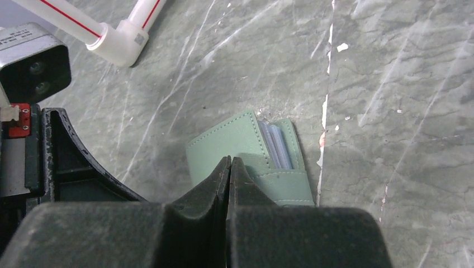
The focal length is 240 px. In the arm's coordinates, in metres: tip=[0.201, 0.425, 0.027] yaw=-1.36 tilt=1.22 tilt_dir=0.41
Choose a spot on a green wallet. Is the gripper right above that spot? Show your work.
Green wallet: pixel (234, 139)
Spot straight below the gripper: (251, 168)
Gap right in the image ≈ 0.001 m
Gap up in the image ≈ 0.015 m
Image right, in the arm's axes = (cos(yaw), sin(yaw)) = (cos(-1.36), sin(-1.36)) = (0.209, -0.978)
Image up, in the arm's axes = (-sin(yaw), cos(yaw)) = (0.978, 0.209)
Move = gap right × image right + gap up × image up = 0.001 × (0.209, -0.978) + 0.015 × (0.978, 0.209) = (0.015, 0.002) m
New position = tip + move = (0.201, 0.425) + (0.015, 0.002) = (0.216, 0.427) m
Distance to move = √(0.015² + 0.002²) = 0.015 m
Lined up (within 0.02 m)? 0.015 < 0.02, so yes
